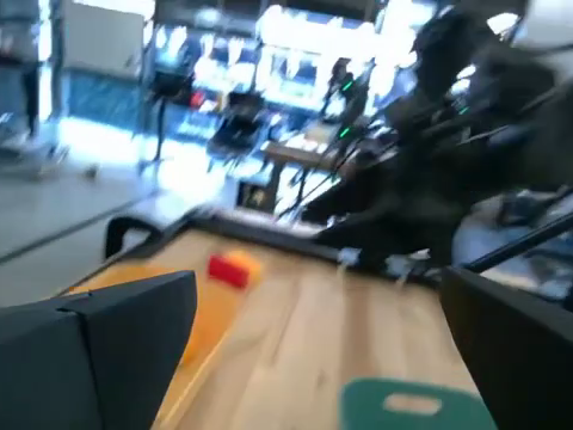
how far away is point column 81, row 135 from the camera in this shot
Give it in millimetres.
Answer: 4241 millimetres
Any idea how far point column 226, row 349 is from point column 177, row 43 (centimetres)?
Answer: 437.6 centimetres
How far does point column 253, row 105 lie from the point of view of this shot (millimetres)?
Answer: 3730 millimetres
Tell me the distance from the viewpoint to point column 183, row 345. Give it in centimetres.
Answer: 9.5 centimetres
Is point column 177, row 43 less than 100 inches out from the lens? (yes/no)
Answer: No
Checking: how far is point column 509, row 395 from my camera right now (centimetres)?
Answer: 7.9 centimetres
